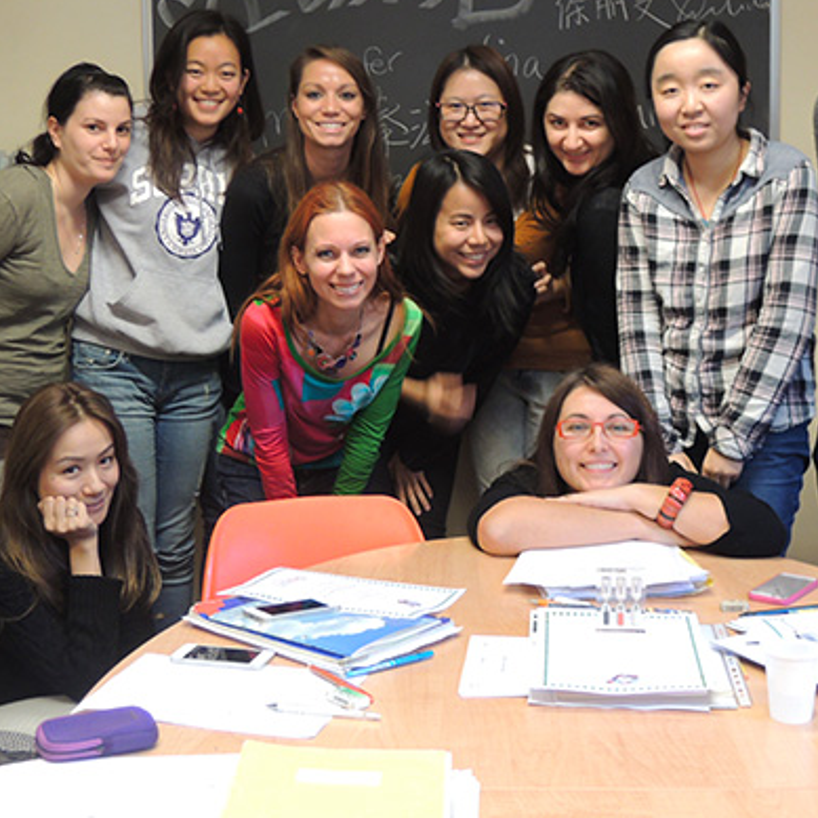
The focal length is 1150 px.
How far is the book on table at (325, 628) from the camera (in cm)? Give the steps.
Endpoints: (195, 606), (449, 637)
True size ≈ 36.0 cm
Size in pixels = √((449 - 195)² + (637 - 606)²) = 256 px
Depth = focal length · true size / size in pixels = 1150 · 36.0 / 256 = 161.7 cm
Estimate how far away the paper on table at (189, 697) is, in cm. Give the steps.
Endpoints: (90, 694), (331, 718)
True size ≈ 30.2 cm
Size in pixels = √((331 - 90)² + (718 - 694)²) = 242 px
Depth = focal length · true size / size in pixels = 1150 · 30.2 / 242 = 143.5 cm
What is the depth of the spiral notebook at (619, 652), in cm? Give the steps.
Endpoints: (529, 658), (705, 665)
True size ≈ 22.9 cm
Size in pixels = √((705 - 529)² + (665 - 658)²) = 176 px
Depth = focal length · true size / size in pixels = 1150 · 22.9 / 176 = 149.6 cm
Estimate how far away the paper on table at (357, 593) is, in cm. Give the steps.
Endpoints: (246, 582), (452, 605)
True size ≈ 32.0 cm
Size in pixels = √((452 - 246)² + (605 - 582)²) = 207 px
Depth = focal length · true size / size in pixels = 1150 · 32.0 / 207 = 177.8 cm
